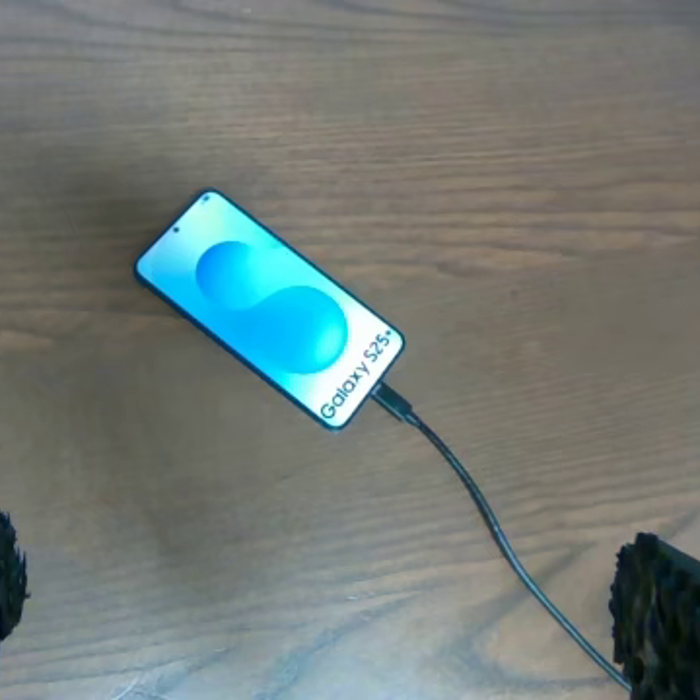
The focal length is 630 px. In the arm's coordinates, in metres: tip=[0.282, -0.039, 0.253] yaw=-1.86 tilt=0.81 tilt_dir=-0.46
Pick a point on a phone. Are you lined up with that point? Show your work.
Phone: pixel (280, 314)
Spot straight below the gripper: (229, 572)
Error right in the picture ≈ 0.021 m
Error up in the picture ≈ 0.146 m
Picture right, in the arm's axes = (cos(yaw), sin(yaw)) = (cos(-1.86), sin(-1.86)) = (-0.285, -0.958)
Picture up, in the arm's axes = (-sin(yaw), cos(yaw)) = (0.958, -0.285)
Move = error right · picture right + error up · picture up = 0.021 · (-0.285, -0.958) + 0.146 · (0.958, -0.285) = (0.134, -0.062) m
Target = tip + move = (0.282, -0.039) + (0.134, -0.062) = (0.416, -0.101) m
Length of the move = √(0.134² + (-0.062)²) = 0.148 m
Lined up (within 0.02 m)? 0.148 ≥ 0.02, so no
